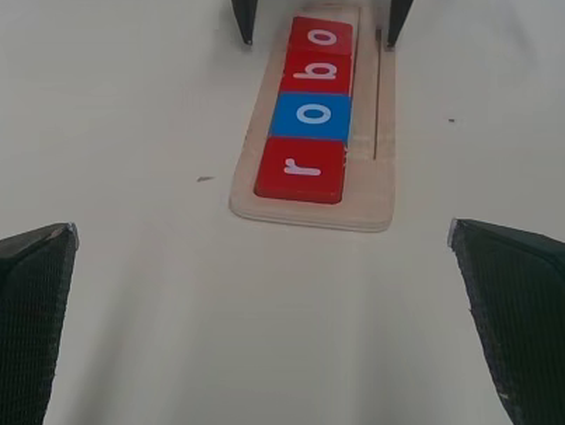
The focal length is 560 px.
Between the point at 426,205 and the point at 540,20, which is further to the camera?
the point at 540,20

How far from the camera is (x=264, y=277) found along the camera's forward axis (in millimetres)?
220

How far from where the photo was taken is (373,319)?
208mm

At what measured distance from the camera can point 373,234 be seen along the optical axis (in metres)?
0.235

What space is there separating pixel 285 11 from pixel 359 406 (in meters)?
0.257

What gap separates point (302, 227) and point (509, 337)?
15.1cm

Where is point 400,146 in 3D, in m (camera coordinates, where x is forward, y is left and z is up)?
(0.270, -0.055, 0.031)

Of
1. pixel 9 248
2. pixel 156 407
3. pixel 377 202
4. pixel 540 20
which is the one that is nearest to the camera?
pixel 9 248

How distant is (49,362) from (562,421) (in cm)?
7.3

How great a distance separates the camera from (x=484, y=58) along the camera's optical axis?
0.319 m

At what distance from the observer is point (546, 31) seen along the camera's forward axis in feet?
1.108

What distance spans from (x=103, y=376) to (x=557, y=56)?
11.39 inches

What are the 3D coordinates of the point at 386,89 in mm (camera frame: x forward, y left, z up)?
(299, -54, 66)

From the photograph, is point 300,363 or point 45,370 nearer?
point 45,370

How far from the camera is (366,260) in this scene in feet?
0.742

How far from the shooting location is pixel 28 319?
7.6 cm

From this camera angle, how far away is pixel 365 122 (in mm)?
280

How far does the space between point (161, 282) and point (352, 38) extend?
19.6 centimetres

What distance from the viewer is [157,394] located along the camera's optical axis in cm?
18.6

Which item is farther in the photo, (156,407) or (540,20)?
(540,20)

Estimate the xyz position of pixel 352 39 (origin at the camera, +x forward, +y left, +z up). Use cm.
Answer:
(33.0, -4.1, 10.2)

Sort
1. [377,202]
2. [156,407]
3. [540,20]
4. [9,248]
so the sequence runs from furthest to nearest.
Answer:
[540,20]
[377,202]
[156,407]
[9,248]

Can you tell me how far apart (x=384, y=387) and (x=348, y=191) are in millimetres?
89
